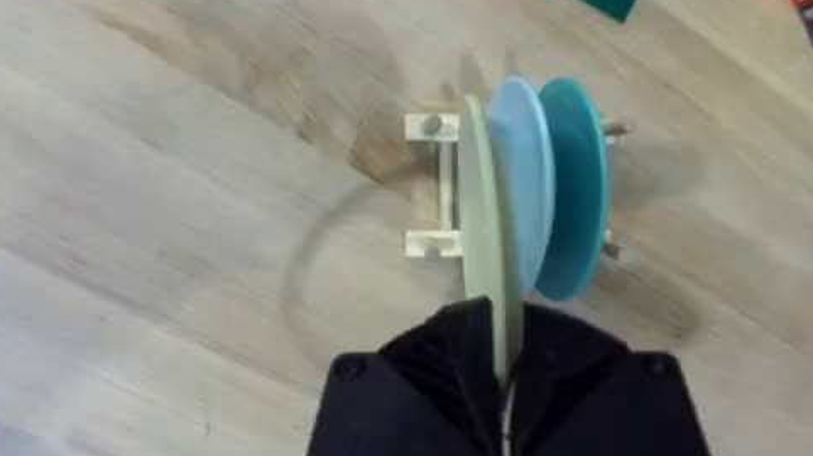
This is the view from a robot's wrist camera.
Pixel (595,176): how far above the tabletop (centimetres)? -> 11.8
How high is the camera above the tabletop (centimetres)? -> 38.0
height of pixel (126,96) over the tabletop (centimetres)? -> 0.0
